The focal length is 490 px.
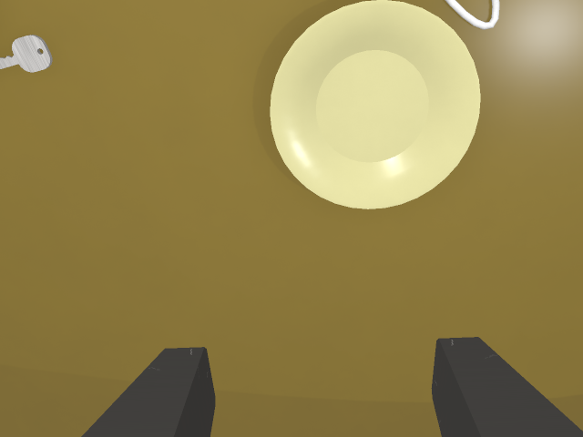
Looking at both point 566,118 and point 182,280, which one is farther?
point 182,280

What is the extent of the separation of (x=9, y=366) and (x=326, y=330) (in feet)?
1.011

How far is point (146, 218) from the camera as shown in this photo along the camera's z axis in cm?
41.0

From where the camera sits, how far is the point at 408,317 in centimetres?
44.8

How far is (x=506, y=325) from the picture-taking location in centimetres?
45.0

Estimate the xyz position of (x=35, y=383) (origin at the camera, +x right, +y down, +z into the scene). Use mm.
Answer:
(-252, 163, 495)

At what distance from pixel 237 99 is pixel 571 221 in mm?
291

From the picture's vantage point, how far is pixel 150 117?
14.67 inches

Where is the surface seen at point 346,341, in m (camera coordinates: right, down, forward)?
(0.052, 0.117, 0.463)

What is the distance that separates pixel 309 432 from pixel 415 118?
34.7cm

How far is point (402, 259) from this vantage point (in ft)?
1.381

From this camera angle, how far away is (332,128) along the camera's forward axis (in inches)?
14.48

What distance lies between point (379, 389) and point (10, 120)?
0.402 m

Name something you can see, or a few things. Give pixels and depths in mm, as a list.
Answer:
- plate [374,104]: 359 mm
- key [25,55]: 352 mm

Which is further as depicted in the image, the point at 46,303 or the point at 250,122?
the point at 46,303

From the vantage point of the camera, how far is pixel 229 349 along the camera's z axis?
0.470m

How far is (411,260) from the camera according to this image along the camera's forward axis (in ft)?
1.383
